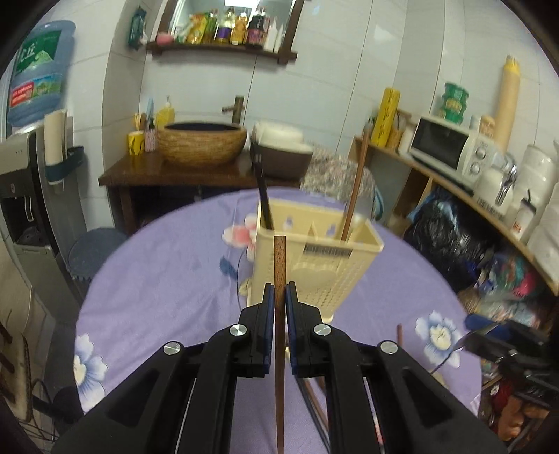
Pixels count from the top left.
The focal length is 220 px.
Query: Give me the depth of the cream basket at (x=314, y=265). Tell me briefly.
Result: Around 9.0 inches.
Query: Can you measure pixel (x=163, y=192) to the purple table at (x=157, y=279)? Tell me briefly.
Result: 34.9 inches
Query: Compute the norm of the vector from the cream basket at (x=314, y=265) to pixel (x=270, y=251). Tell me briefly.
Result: Straight line: 2.0 inches.
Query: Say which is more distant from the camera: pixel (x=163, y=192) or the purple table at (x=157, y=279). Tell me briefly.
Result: It's pixel (x=163, y=192).
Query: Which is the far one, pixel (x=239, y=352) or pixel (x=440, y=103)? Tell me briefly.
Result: That would be pixel (x=440, y=103).
